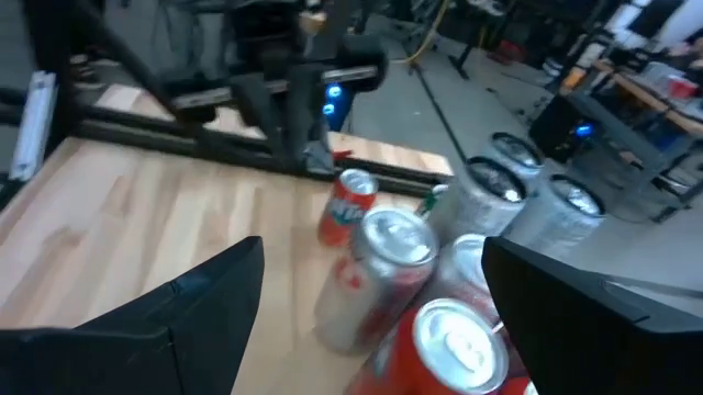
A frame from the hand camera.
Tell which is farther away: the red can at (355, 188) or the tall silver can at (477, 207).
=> red can
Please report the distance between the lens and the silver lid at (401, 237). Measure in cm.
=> 25.6
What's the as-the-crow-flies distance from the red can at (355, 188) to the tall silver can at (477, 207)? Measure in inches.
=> 10.0
